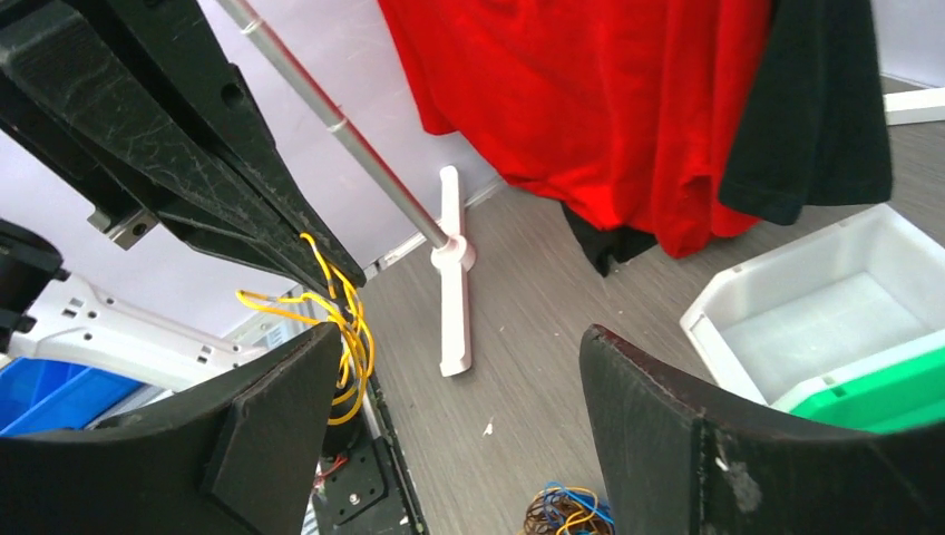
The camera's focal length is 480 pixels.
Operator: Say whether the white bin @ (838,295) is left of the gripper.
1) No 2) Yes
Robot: 1)
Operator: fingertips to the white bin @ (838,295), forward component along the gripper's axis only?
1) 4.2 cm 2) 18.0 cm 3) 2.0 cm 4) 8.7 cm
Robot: 2)
